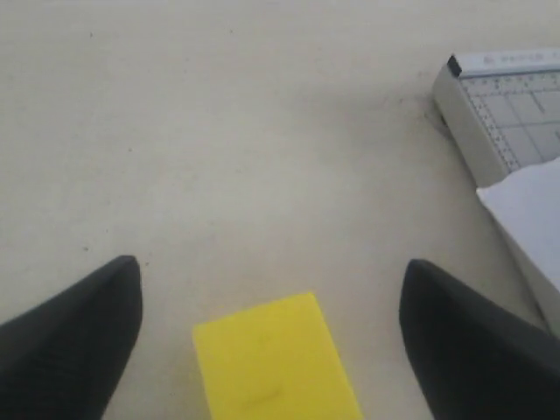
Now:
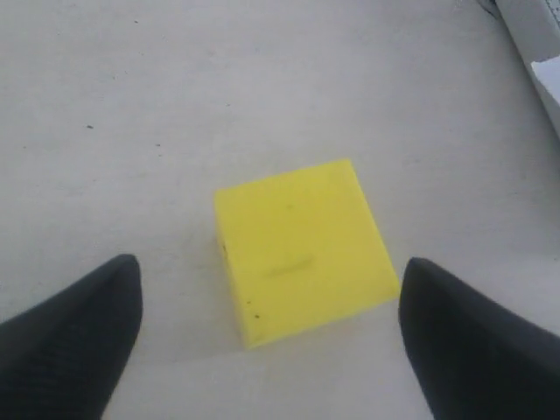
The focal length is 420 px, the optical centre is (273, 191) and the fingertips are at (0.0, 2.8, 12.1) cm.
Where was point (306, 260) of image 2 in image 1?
[276, 391]
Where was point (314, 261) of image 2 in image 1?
[283, 392]
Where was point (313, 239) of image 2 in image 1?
[282, 371]
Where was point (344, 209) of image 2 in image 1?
[309, 342]
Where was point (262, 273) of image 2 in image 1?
[236, 406]
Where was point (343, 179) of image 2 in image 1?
[308, 313]
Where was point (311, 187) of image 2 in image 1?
[281, 321]
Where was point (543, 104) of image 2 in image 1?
[494, 221]
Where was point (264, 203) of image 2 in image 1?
[238, 337]
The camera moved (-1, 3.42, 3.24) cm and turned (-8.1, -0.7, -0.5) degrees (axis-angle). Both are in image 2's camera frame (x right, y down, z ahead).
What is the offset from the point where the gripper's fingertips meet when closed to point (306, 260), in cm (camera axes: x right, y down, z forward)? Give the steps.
Same point in image 1: (276, 391)
Lens distortion: small
Corrected for the turn = (276, 391) rotated by (8.1, 0.7, 0.5) degrees = (279, 322)
Shift in y = 322 - 260 = 62 px
Pixels from centre = 322 - 191 = 131 px
Depth = (focal length * move down - pixels from centre * move ahead) / shift = (420 * 3.42 - 131 * 3.24) / 62 = (1436.4 - 424.44) / 62 = 1011.96 / 62 = 16.3 cm
Right of the camera = (x - centre x) * depth / focal length = (306 - 273) * 16.3 / 420 = 1.3 cm
Down from the camera = (y - centre y) * depth / focal length = (260 - 191) * 16.3 / 420 = 2.7 cm
Offset = (right, down, depth) - fingertips = (1.3, 2.7, 16.3) - (0.0, 2.8, 12.1) = (1.3, -0.1, 4.2) cm
Would the fingertips close on that exact spot? no
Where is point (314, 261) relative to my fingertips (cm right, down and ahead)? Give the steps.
Same point in image 1: (283, 392)
Lens distortion: small
Corrected for the turn = (283, 392) rotated by (8.1, 0.7, 0.5) degrees = (286, 323)
Shift in y = 323 - 261 = 62 px
Pixels from centre = 323 - 191 = 132 px
Depth = (focal length * move down - pixels from centre * move ahead) / shift = (420 * 3.42 - 132 * 3.24) / 62 = (1436.4 - 427.68) / 62 = 1008.72 / 62 = 16.3 cm
Right of the camera = (x - centre x) * depth / focal length = (314 - 273) * 16.3 / 420 = 1.6 cm
Down from the camera = (y - centre y) * depth / focal length = (261 - 191) * 16.3 / 420 = 2.7 cm
Offset = (right, down, depth) - fingertips = (1.6, 2.7, 16.3) - (0.0, 2.8, 12.1) = (1.6, -0.1, 4.2) cm
Would the fingertips close on that exact spot? no
